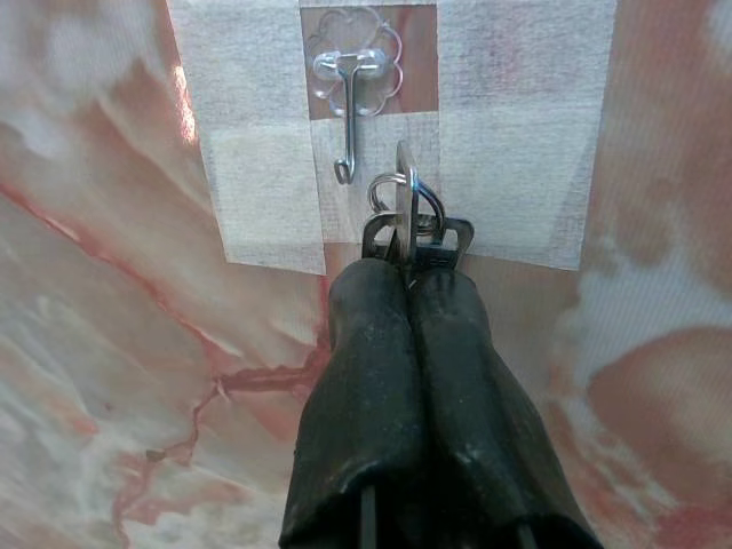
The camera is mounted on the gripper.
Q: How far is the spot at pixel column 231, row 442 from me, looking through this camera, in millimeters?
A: approximately 200mm
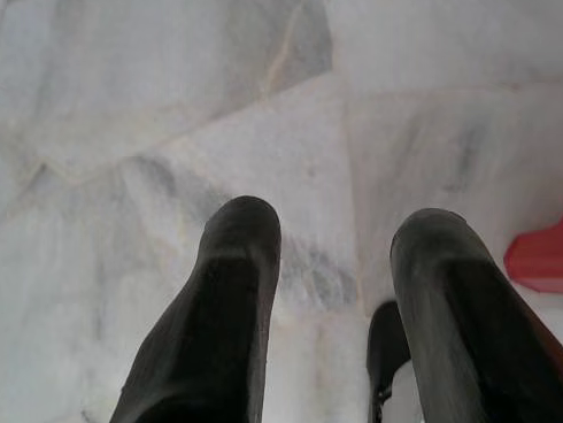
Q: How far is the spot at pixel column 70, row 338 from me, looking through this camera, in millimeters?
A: approximately 713mm
